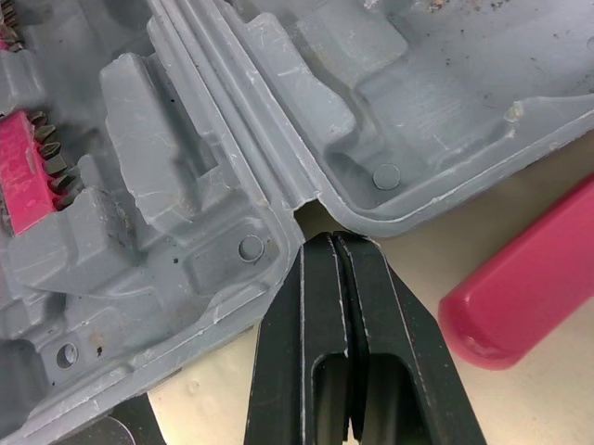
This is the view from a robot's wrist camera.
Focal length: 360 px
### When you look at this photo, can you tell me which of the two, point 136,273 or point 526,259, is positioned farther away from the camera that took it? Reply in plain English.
Comparing how far point 136,273 and point 526,259 are from the camera, the farther is point 136,273.

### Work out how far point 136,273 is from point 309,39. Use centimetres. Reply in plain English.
distance from point 136,273 to point 309,39 is roughly 9.6 cm

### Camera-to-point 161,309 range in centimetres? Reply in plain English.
The distance from the camera to point 161,309 comes out to 11.1 cm.

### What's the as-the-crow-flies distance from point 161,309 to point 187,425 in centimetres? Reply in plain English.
Point 161,309 and point 187,425 sit about 3.6 cm from each other.

